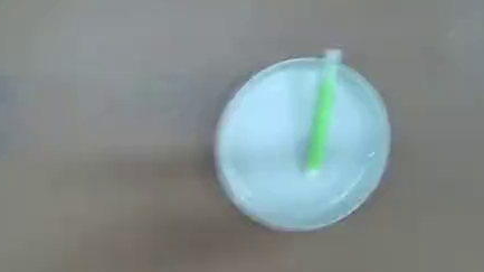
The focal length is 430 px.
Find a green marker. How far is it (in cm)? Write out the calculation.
Location: (332, 58)
Endpoints: (312, 170), (334, 50)
Span in pixels = √((334 - 312)² + (170 - 50)²) = 122 px
Real span ≈ 12.9 cm
Depth = focal length × real span / span in pixels = 430 × 12.9 / 122 = 45.5 cm
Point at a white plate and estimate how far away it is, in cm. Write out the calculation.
Location: (265, 123)
Endpoints: (215, 144), (389, 144)
Span in pixels = 389 - 215 = 174 px
Real span ≈ 19.0 cm
Depth = focal length × real span / span in pixels = 430 × 19.0 / 174 = 47.0 cm
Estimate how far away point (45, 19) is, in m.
0.451
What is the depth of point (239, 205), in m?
0.479
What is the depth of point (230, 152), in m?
0.470
